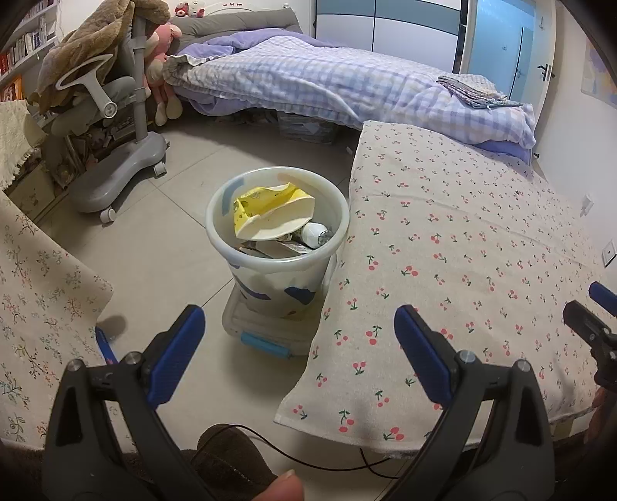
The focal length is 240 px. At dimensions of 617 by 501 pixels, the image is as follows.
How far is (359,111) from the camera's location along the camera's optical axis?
0.60m

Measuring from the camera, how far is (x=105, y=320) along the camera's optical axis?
47.6cm

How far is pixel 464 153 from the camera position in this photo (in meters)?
0.41

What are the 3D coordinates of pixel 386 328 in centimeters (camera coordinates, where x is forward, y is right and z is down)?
(18.9, 7.6, 7.5)

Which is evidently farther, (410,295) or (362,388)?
(410,295)

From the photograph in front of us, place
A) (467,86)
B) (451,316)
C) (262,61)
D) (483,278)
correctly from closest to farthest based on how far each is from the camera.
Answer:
(451,316), (483,278), (467,86), (262,61)

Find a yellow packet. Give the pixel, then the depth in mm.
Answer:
(269, 210), 337 mm

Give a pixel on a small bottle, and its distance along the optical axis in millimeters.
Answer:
(314, 233), 341 millimeters

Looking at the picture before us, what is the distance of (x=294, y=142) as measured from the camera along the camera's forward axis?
105.6cm

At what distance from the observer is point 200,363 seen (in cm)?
44.2

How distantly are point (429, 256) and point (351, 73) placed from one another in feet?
2.06

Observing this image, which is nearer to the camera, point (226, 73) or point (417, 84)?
point (417, 84)

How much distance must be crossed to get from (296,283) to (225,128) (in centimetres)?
119.9

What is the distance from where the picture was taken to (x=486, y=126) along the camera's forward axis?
14.89 inches

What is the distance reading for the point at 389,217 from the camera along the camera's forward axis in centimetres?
28.3

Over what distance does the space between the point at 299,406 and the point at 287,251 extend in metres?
0.21

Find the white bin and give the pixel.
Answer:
[275,258]

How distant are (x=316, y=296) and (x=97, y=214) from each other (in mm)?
994

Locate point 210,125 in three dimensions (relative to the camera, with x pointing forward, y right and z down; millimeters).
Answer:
(1244, -537, -716)

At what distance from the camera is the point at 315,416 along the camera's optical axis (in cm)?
15.1
